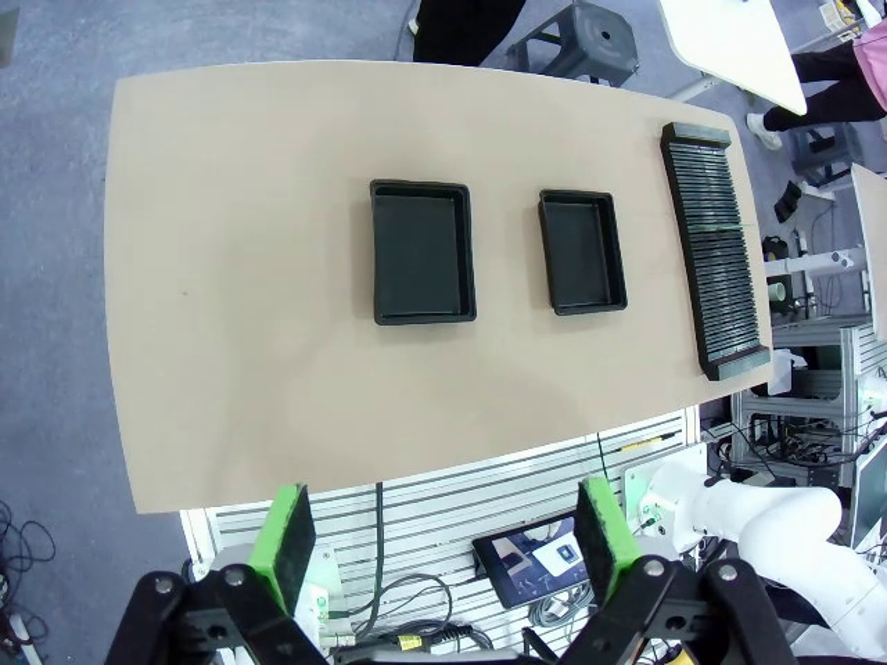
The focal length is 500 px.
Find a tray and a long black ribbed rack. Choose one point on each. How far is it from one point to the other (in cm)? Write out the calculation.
Tray: at (420, 218), depth ≈ 67.1 cm
Long black ribbed rack: at (713, 238), depth ≈ 84.2 cm
Gap across the image ≈ 54.5 cm
Depth gap = 84.2 − 67.1 = 17.1 cm
Straight-line distance = √(gap across the image² + depth gap²) = √(54.5² + 17.1²) = 57.1 cm
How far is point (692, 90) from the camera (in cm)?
116.9
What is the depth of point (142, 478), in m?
0.542
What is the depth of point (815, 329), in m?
1.576
